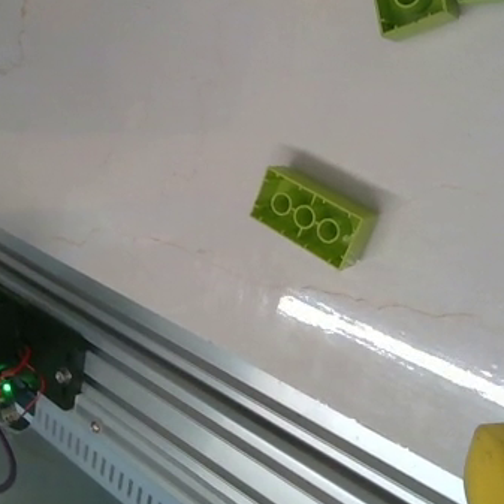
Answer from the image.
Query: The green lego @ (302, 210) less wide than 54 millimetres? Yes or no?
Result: Yes
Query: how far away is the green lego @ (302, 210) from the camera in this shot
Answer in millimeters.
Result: I'd estimate 325 millimetres.
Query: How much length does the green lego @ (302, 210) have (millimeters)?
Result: 67 millimetres.
